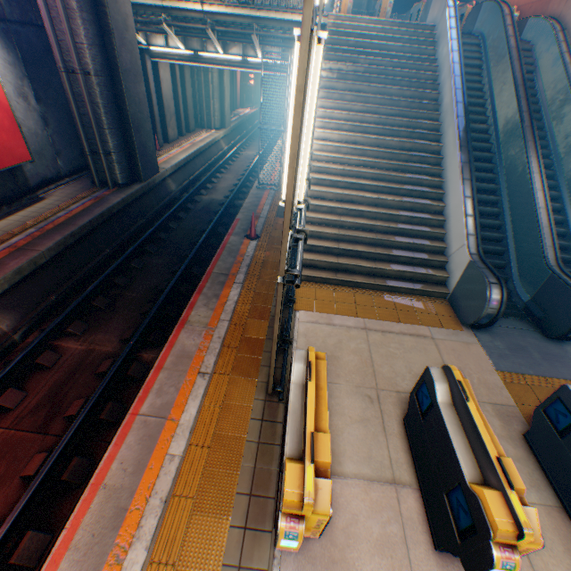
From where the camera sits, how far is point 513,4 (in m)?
13.1

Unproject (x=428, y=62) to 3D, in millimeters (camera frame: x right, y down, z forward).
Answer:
(5070, -7914, 10109)

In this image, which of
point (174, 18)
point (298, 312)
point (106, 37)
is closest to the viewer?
point (298, 312)

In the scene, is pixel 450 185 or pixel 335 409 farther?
pixel 450 185

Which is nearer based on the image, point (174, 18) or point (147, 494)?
point (147, 494)

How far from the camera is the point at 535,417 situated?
14.9 feet

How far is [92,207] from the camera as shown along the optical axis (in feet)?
33.0

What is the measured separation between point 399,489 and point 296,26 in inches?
597

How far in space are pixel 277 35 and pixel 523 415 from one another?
48.9 ft

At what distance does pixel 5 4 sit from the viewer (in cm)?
854

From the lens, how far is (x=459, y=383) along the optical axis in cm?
372

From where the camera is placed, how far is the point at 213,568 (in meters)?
3.19

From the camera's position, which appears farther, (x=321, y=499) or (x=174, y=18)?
(x=174, y=18)

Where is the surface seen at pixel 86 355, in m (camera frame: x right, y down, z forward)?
(-4.64, 1.64, 6.67)

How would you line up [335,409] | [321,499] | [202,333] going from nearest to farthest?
1. [321,499]
2. [335,409]
3. [202,333]

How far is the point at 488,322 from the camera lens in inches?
250

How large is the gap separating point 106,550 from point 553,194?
1319 centimetres

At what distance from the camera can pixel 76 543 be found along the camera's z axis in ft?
10.7

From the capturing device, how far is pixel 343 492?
3859 millimetres

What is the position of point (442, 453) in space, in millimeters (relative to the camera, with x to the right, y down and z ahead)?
(1955, 2088, 3545)

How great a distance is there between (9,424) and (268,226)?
26.5 feet

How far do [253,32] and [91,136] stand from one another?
773 cm

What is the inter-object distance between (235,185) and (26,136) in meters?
9.16
